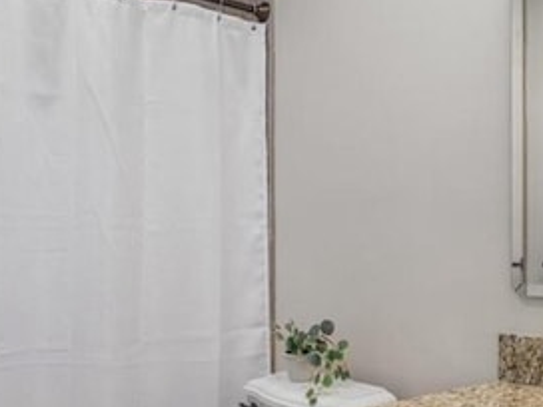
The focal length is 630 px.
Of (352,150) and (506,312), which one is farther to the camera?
(352,150)

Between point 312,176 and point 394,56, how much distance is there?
419 mm

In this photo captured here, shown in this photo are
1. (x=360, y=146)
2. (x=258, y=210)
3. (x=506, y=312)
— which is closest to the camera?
(x=506, y=312)

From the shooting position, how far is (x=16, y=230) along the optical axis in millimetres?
1617

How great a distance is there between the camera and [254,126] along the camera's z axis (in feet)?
6.76

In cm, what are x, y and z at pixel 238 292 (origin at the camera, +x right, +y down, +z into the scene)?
(-11, 29, 199)

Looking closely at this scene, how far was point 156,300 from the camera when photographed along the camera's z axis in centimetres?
183

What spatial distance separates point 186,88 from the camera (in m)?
1.94

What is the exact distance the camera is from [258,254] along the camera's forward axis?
202cm

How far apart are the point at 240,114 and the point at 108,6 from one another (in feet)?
1.63

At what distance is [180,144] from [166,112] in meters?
0.10

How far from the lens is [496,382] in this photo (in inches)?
52.8

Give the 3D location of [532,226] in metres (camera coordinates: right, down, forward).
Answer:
(0.55, 0.05, 1.34)

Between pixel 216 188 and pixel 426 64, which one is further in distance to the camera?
pixel 216 188

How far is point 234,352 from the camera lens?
1965mm

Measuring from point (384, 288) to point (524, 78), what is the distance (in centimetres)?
60

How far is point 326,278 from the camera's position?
1.82 metres

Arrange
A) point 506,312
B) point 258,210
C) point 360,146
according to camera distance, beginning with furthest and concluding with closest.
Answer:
1. point 258,210
2. point 360,146
3. point 506,312

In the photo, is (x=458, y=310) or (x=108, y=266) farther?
(x=108, y=266)

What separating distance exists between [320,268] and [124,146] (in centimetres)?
66

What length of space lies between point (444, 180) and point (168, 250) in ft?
2.68

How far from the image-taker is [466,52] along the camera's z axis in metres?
1.49

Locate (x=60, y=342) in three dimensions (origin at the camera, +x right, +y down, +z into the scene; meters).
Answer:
(-0.56, 0.37, 1.66)
